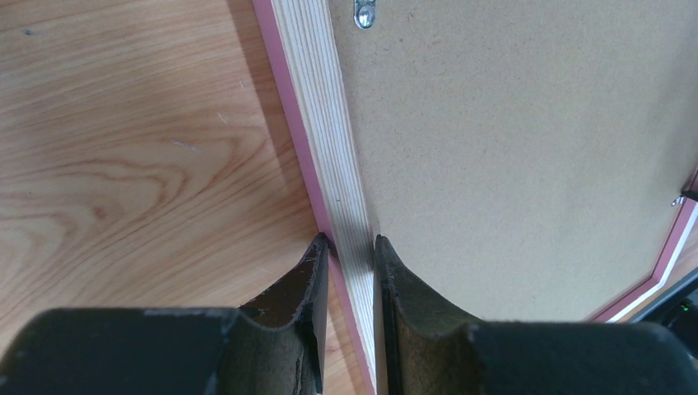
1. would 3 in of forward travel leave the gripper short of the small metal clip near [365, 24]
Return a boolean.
False
